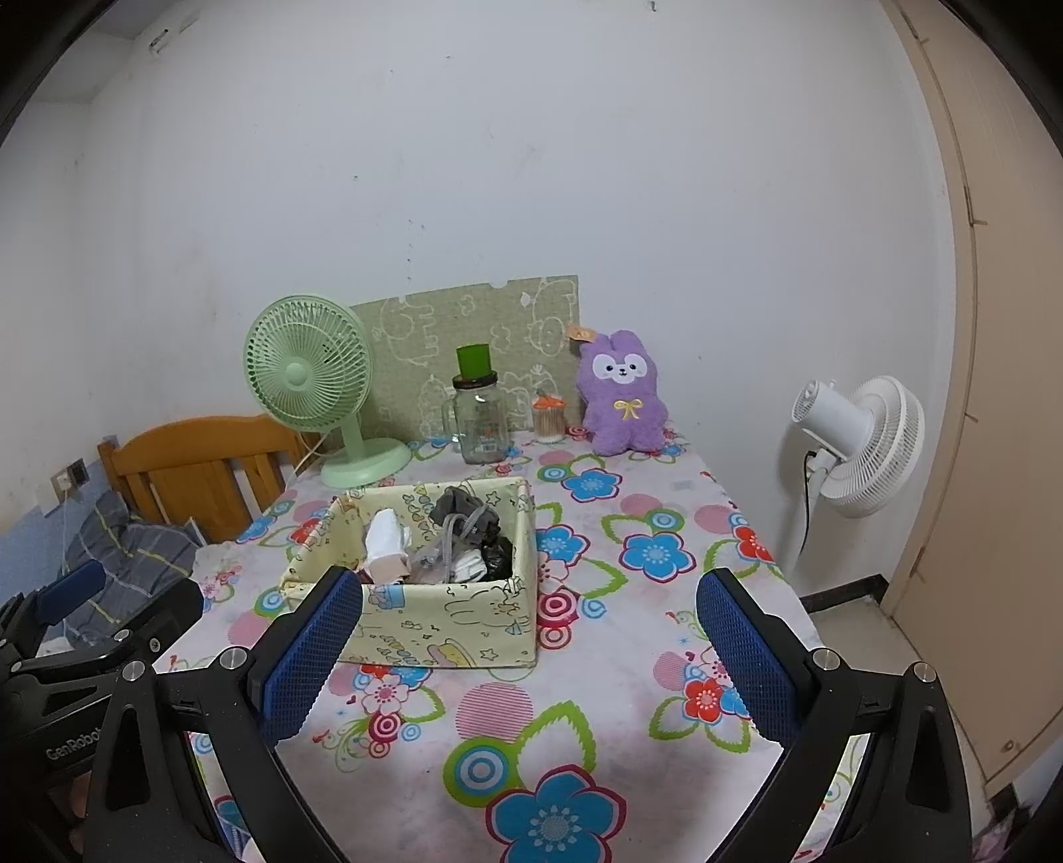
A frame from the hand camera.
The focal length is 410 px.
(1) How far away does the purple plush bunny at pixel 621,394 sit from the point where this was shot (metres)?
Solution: 0.63 metres
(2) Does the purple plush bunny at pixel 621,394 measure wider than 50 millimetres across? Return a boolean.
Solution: True
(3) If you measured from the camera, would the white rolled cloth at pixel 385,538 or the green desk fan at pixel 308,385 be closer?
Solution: The white rolled cloth
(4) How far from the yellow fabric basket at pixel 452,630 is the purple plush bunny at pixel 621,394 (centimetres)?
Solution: 46 centimetres
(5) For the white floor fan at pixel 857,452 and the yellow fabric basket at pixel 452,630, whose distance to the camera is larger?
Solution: The white floor fan
